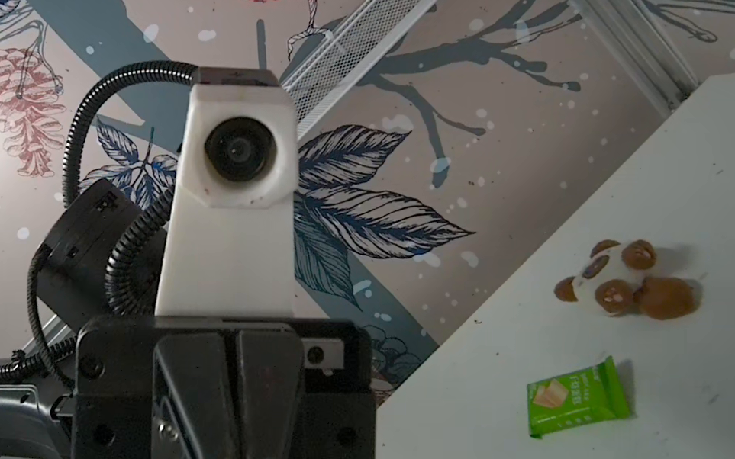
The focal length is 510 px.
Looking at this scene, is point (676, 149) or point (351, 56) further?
point (676, 149)

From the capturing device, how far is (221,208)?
0.530ft

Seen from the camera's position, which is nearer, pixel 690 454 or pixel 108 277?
pixel 108 277

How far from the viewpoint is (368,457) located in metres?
0.187

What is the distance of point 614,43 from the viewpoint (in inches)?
31.93

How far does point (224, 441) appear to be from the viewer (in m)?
0.118

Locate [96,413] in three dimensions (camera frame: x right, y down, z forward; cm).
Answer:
(-8.5, 5.6, 15.0)

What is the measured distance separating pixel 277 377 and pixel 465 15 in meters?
0.703

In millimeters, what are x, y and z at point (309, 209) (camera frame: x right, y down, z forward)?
(-86, -27, 728)

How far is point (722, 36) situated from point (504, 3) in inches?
9.42

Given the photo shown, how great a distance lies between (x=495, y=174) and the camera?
80.1 centimetres

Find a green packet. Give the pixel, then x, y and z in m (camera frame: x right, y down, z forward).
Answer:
[578,398], at (0.169, 0.134, 0.521)

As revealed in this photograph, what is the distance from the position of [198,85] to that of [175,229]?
4.6 cm

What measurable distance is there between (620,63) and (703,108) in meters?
0.129

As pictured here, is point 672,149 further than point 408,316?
No

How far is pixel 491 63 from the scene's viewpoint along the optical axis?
77.5cm

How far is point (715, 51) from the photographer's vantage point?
30.17 inches

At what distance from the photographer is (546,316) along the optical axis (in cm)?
64.6
